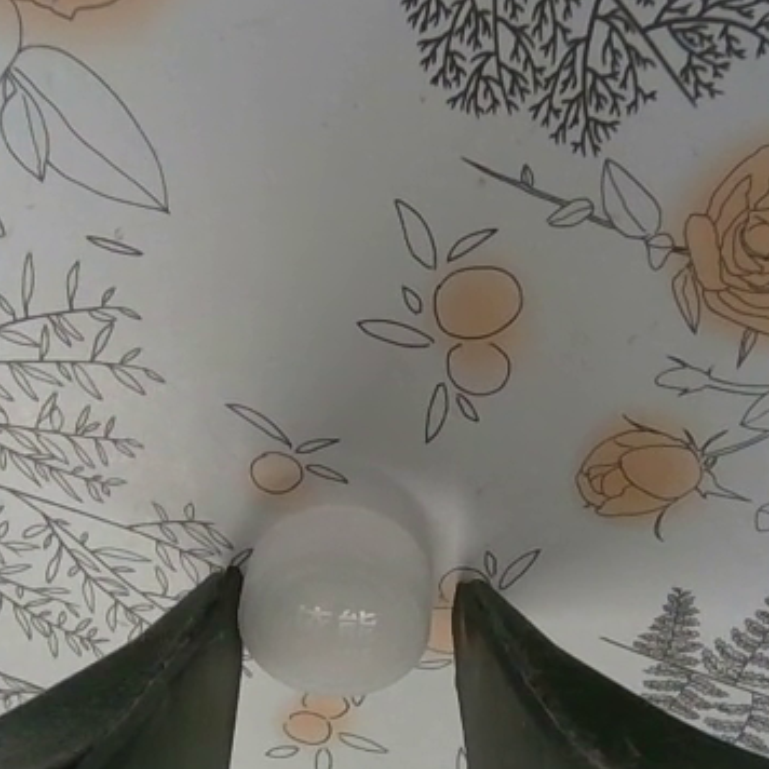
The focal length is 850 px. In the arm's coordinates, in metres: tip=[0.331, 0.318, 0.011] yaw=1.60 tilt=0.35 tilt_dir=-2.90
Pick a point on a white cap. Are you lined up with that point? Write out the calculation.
White cap: at (333, 597)
Where the gripper would land: (346, 593)
Gap right in the picture ≈ -0.001 m
Gap up in the picture ≈ 0.008 m
Picture right, in the arm's axes = (cos(yaw), sin(yaw)) = (cos(1.60), sin(1.60)) = (-0.029, 1.000)
Picture up, in the arm's axes = (-sin(yaw), cos(yaw)) = (-1.000, -0.029)
Move = gap right · picture right + gap up · picture up = -0.001 · (-0.029, 1.000) + 0.008 · (-1.000, -0.029) = (-0.008, -0.001) m
Goal = tip + move = (0.331, 0.318) + (-0.008, -0.001) = (0.323, 0.317) m
Length of the move = √((-0.008)² + (-0.001)²) = 0.008 m
Lined up (within 0.02 m)? 0.008 < 0.02, so yes
